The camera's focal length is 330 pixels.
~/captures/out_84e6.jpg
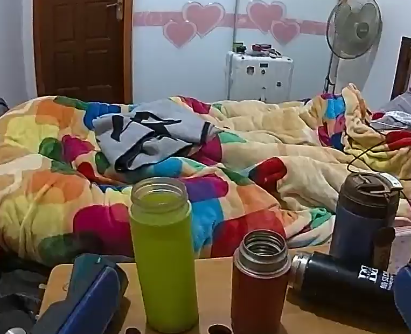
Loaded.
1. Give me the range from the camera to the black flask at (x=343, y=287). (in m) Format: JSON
{"estimate_m": 0.360}
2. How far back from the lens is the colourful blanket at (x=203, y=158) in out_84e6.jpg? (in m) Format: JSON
{"estimate_m": 0.916}
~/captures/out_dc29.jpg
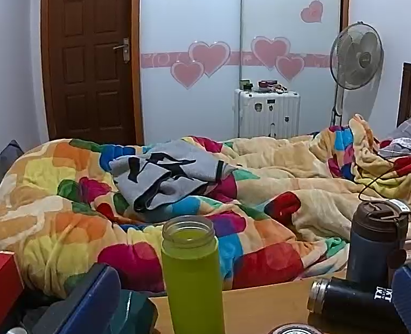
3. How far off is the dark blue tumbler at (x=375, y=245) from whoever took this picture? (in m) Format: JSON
{"estimate_m": 0.387}
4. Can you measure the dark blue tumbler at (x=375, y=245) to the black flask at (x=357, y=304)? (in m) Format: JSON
{"estimate_m": 0.084}
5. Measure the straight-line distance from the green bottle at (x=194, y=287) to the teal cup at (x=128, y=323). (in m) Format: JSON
{"estimate_m": 0.107}
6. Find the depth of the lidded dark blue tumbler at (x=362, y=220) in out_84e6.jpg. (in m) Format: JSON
{"estimate_m": 0.374}
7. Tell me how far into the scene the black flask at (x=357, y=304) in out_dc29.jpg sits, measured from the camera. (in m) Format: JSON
{"estimate_m": 0.371}
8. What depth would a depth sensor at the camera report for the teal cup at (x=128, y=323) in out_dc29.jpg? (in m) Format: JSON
{"estimate_m": 0.360}
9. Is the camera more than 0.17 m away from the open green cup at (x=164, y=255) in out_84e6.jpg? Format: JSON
{"estimate": true}
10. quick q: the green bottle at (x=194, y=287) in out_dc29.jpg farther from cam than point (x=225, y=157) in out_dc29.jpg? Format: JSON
{"estimate": false}
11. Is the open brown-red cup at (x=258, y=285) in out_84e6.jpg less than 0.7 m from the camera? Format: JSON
{"estimate": true}
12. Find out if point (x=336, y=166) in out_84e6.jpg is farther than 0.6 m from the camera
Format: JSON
{"estimate": true}
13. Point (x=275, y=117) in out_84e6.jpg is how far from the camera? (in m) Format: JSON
{"estimate_m": 1.206}
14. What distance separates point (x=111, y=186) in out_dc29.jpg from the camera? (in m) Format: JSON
{"estimate_m": 1.107}
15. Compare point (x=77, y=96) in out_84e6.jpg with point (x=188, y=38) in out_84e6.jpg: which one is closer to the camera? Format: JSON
{"estimate": "point (x=188, y=38) in out_84e6.jpg"}
